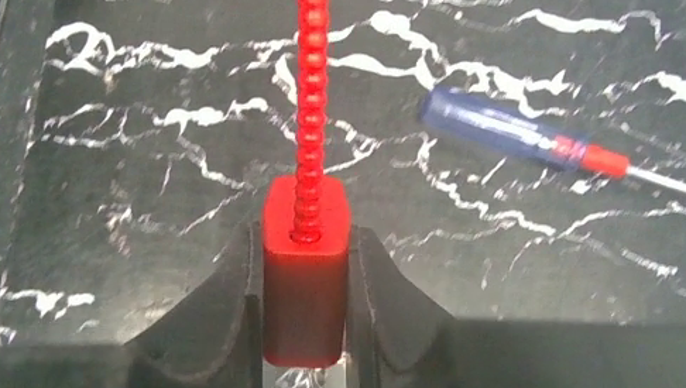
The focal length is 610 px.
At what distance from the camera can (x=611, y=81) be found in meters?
0.330

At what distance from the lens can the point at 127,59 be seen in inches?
12.51

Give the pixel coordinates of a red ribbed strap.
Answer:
[309, 26]

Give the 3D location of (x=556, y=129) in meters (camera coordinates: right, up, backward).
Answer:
(0.112, 0.034, -0.322)

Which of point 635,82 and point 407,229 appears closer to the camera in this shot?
point 407,229

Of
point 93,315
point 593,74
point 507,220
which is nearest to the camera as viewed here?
point 93,315

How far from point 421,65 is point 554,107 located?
0.073 meters

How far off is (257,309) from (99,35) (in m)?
0.265

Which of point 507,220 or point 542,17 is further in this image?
point 542,17

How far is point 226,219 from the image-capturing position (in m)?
0.301

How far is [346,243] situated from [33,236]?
0.232m

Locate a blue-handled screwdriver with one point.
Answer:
[513, 136]

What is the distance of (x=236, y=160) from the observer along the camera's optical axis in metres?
0.308

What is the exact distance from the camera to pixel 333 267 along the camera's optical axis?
118 millimetres

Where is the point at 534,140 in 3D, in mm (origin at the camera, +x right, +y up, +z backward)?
(95, 27, -306)

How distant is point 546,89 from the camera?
12.87 inches

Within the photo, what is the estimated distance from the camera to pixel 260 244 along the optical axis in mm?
125

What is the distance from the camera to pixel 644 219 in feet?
1.026

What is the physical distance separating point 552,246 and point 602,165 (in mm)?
46
